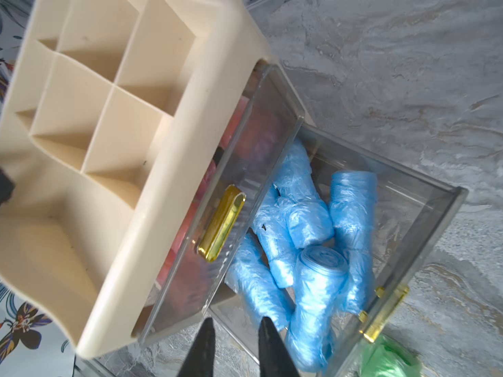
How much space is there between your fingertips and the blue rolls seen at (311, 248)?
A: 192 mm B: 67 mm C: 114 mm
C
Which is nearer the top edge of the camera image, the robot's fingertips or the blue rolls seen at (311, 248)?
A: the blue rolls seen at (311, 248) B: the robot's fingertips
A
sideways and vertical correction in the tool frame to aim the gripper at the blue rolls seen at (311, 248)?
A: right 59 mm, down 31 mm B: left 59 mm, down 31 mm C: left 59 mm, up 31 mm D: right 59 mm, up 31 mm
A
